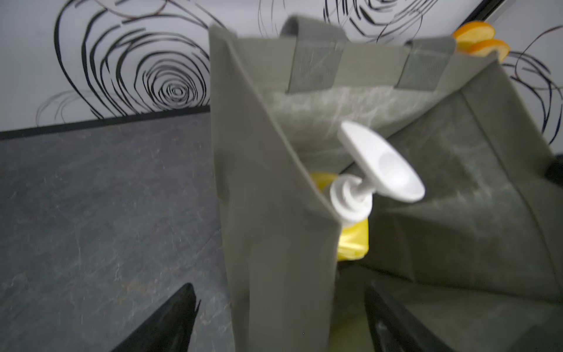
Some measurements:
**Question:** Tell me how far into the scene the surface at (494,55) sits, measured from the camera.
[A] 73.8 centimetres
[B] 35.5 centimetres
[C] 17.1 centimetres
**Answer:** C

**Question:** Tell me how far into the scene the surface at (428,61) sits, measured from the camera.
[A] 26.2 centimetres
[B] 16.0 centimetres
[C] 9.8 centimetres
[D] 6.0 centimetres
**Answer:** B

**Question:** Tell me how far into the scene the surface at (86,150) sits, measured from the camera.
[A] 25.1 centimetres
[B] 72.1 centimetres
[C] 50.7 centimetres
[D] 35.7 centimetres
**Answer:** D

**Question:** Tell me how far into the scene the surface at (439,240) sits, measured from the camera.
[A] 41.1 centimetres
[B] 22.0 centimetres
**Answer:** B

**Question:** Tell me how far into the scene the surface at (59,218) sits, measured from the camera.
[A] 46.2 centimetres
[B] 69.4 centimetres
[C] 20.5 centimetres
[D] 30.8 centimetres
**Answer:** D

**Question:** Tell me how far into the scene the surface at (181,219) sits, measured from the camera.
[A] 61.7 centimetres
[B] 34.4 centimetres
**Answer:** B

